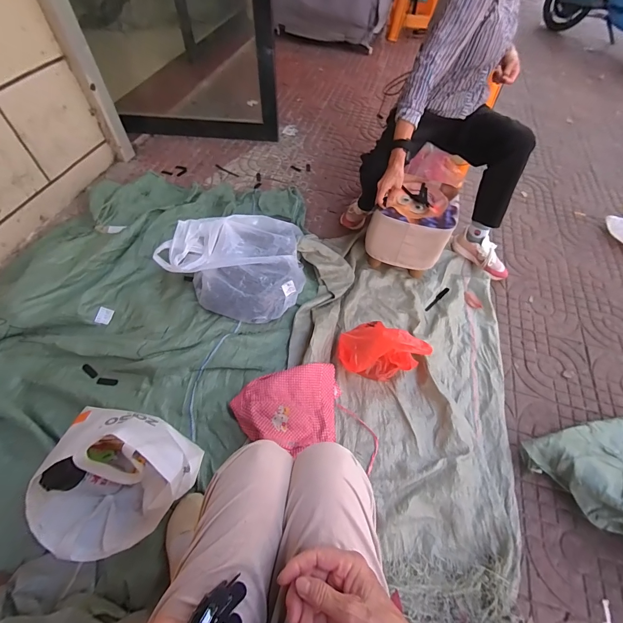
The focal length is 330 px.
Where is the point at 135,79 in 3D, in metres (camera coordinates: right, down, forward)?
(-0.825, -1.084, 1.551)

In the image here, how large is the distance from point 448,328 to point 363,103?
143.7 centimetres

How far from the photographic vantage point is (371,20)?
6.640 ft

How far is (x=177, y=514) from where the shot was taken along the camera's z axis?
2.366 feet

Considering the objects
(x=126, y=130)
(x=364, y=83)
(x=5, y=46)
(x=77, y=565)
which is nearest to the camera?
(x=77, y=565)

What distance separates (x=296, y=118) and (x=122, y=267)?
3.994 feet

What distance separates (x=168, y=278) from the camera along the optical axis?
109.6 centimetres

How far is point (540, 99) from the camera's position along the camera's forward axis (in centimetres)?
196.9

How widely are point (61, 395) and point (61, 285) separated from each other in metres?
0.32

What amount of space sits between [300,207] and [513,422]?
102.9 centimetres

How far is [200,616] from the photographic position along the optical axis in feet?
1.11

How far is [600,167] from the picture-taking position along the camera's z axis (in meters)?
1.59

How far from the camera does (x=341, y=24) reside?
206.4cm

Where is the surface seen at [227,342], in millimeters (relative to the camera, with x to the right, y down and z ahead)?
(-243, 90, 965)

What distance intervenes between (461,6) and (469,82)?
0.756 feet

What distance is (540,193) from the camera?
4.815 feet

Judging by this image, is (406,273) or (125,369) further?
(406,273)

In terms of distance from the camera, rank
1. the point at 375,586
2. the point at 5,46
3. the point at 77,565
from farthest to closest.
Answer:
the point at 5,46 → the point at 77,565 → the point at 375,586

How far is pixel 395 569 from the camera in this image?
0.71m

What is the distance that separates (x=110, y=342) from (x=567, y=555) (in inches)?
49.56

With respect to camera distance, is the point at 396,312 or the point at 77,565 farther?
the point at 396,312

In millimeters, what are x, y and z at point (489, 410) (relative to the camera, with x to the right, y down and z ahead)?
(491, 274, 915)
